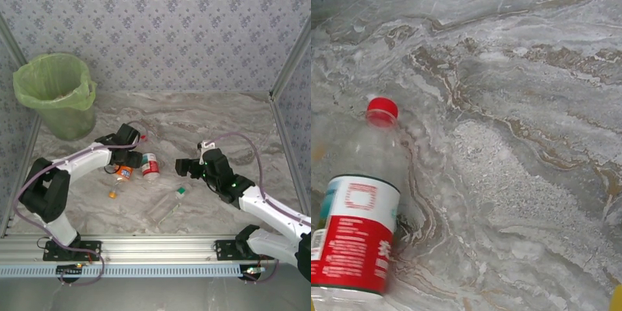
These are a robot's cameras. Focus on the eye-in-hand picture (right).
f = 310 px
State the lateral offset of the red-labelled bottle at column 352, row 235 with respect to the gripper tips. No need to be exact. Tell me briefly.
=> Probably 81 mm to the left.
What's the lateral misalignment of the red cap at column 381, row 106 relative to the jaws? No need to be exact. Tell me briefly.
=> Roughly 80 mm to the left for the red cap at column 381, row 106.
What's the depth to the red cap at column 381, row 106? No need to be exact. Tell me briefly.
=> 314 mm or so.
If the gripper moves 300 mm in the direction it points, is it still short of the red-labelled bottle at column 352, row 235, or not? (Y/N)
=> N.
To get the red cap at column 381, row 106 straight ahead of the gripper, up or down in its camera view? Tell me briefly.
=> Needs to go up.
